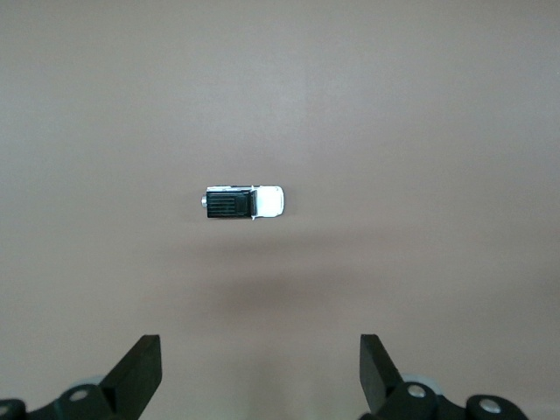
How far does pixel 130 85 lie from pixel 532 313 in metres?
0.80

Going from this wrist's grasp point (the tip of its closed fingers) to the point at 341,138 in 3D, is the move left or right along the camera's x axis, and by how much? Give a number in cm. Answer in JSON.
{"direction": "right", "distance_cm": 10.8}

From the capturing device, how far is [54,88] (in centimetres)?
54.8

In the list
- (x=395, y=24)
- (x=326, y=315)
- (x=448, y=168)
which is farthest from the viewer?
(x=326, y=315)

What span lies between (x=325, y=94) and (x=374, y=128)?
0.10 m

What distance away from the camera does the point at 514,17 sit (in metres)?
0.53

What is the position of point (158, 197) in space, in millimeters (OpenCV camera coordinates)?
(-211, -28, 578)

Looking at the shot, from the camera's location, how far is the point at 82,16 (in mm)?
531

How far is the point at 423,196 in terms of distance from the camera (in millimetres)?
575

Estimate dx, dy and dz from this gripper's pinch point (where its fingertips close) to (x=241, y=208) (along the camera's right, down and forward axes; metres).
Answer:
(-0.056, -0.070, 0.378)

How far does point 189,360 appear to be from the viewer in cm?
62.5

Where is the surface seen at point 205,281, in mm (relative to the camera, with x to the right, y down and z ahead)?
(-138, 120, 601)

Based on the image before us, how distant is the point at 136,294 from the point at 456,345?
58.9cm

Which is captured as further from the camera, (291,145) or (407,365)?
(407,365)

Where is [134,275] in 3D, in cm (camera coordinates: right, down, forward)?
(-26.3, 10.9, 59.9)

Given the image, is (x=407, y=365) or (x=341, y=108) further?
(x=407, y=365)

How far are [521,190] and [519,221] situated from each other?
5.5 cm

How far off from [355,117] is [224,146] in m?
0.22

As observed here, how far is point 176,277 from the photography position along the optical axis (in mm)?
600

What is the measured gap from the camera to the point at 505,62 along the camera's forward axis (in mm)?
539

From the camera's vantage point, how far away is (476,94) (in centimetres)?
54.8

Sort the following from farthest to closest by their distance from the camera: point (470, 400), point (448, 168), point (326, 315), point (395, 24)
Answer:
point (326, 315) → point (448, 168) → point (395, 24) → point (470, 400)

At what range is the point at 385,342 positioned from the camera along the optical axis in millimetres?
616

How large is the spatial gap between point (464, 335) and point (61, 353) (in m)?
0.74

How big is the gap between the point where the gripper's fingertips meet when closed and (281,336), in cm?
48.0

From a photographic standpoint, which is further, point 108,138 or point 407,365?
point 407,365

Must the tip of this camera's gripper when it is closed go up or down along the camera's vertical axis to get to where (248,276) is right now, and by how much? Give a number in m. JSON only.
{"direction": "down", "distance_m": 0.049}
